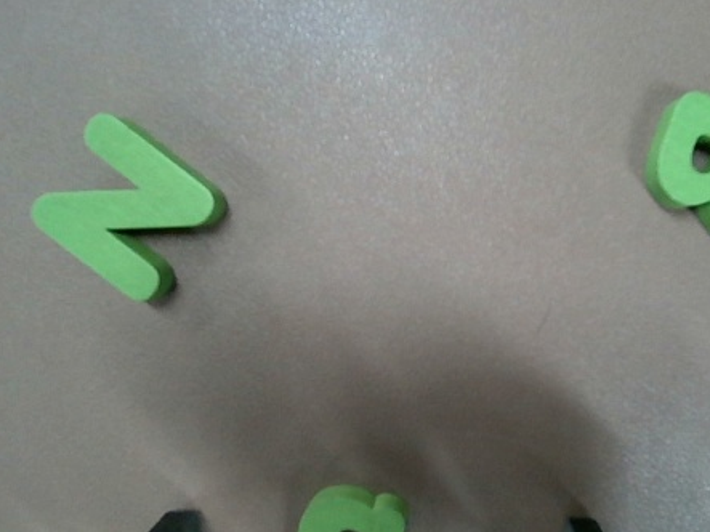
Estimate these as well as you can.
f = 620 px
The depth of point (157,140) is 143 millimeters.
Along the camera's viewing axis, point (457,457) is 138 millimeters out.
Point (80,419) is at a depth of 148 millimeters.
